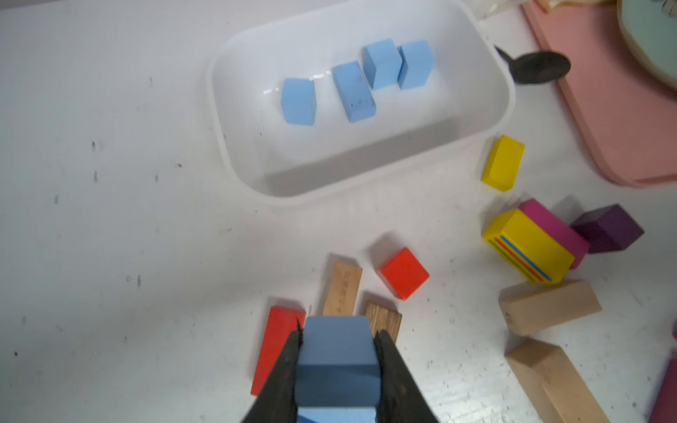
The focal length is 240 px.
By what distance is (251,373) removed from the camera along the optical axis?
198 millimetres

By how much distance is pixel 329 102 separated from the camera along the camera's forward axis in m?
0.267

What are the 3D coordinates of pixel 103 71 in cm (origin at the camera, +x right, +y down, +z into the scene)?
(-27.6, -14.9, 28.0)

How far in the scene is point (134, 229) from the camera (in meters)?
0.230

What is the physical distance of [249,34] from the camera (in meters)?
0.210

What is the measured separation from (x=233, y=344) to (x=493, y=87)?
0.310 m

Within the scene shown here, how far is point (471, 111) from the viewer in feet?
0.795

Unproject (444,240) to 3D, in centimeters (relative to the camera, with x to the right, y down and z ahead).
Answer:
(10.4, 3.1, 22.8)

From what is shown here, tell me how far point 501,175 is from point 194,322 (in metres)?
0.315

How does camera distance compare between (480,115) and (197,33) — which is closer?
(480,115)

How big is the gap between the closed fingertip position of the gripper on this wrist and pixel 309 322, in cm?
1.3

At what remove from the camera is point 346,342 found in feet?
0.282

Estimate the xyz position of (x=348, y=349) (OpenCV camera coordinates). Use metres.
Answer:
(0.004, 0.047, 0.083)

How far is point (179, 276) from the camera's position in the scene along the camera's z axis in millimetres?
219

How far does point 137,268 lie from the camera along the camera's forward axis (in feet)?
0.722

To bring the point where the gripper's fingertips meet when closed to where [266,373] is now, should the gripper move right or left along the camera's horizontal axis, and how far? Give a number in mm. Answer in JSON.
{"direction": "left", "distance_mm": 56}

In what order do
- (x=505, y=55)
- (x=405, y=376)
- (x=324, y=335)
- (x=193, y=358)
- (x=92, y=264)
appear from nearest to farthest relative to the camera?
(x=405, y=376) → (x=324, y=335) → (x=193, y=358) → (x=92, y=264) → (x=505, y=55)

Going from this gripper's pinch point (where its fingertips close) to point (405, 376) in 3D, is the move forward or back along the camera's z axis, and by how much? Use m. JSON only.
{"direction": "back", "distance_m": 0.026}

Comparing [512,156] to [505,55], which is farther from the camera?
[505,55]

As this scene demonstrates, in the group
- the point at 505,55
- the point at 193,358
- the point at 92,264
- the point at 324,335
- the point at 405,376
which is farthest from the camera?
the point at 505,55

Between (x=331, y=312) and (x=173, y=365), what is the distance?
5.50 inches

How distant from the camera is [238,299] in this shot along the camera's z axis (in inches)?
8.40

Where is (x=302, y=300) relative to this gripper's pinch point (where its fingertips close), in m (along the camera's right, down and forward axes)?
(-0.031, 0.028, 0.118)

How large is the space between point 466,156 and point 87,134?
1.340 ft

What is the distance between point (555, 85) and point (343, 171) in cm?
27.0

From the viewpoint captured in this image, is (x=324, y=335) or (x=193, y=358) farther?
(x=193, y=358)

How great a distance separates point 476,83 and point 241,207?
0.256 metres
